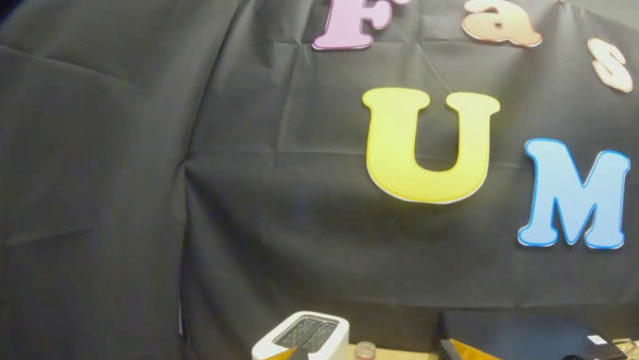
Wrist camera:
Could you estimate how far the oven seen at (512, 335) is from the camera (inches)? 14.9 in from the camera.
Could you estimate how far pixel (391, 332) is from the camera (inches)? 26.0 in from the camera.
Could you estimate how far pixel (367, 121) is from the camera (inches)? 29.4 in from the camera.
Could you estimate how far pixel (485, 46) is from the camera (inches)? 26.7 in from the camera.
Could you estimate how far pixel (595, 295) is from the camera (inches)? 19.0 in from the camera.
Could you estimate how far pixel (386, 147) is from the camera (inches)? 28.0 in from the camera.
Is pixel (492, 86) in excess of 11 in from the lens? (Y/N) Y
